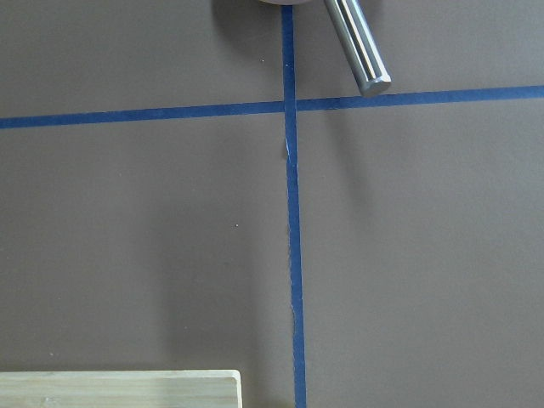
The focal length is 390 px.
<question>What depth does the camera see the point at [26, 78] at (cm)?</question>
<answer>approximately 36.8 centimeters</answer>
<question>Distance of the point at [22, 167] from camera < 29 centimeters?</question>
<answer>no</answer>
<question>Range to the point at [138, 167] (cm)?</question>
<answer>approximately 35.9 centimeters</answer>
<question>For the log: distance between the point at [13, 174] and the point at [26, 78] (cm)?</question>
<answer>approximately 9.1 centimeters</answer>
<question>Can you tell how far the point at [532, 302] is from the camera (cm)?</question>
<answer>approximately 33.1 centimeters</answer>
